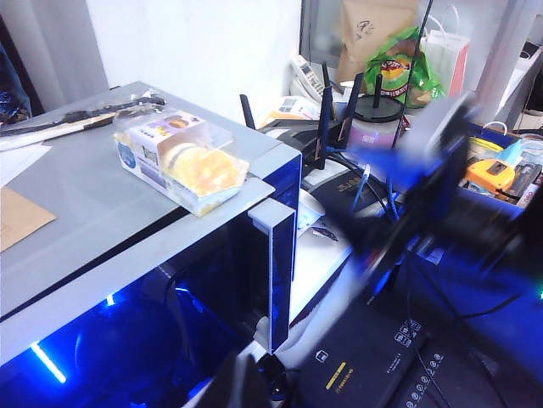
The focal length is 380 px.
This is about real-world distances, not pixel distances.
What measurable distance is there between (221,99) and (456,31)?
0.62 metres

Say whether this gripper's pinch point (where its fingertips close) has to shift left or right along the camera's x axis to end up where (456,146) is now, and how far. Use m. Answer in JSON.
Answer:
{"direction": "right", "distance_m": 0.130}

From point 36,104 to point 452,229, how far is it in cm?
65.4

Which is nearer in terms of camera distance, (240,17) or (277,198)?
(277,198)

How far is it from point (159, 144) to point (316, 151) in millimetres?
486

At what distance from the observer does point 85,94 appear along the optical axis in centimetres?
75.8

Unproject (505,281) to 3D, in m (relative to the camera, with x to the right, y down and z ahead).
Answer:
(0.162, 0.055, 0.278)

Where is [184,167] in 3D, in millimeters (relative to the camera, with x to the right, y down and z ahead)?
(-88, -35, 358)

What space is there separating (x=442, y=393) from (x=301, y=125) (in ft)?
2.13

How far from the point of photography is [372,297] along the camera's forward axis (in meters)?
0.90

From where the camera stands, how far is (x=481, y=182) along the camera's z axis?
30.48 inches

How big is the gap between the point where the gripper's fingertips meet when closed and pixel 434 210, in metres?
0.25

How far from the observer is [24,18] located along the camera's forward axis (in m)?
0.70

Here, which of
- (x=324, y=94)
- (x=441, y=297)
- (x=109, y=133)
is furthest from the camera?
(x=441, y=297)

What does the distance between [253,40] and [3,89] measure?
548mm

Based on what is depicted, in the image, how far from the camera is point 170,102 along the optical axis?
1.813ft

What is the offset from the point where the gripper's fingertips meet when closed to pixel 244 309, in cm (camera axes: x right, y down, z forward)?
(-3.4, 9.6, 39.9)

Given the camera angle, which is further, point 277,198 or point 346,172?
point 346,172

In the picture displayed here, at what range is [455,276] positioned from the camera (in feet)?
0.98

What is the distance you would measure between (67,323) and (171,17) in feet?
2.07

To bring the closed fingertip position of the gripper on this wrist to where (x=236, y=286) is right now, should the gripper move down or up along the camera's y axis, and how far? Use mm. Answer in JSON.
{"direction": "down", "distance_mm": 59}

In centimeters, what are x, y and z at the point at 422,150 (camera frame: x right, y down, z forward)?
(9.8, -3.7, 26.2)

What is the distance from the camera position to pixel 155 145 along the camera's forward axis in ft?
1.14

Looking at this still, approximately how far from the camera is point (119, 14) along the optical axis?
2.129ft

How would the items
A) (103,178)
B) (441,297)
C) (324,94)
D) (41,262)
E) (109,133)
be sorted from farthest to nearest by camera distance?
(441,297) > (324,94) > (109,133) > (103,178) > (41,262)

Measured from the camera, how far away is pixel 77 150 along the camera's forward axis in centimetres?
44.7

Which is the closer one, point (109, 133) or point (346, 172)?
point (109, 133)
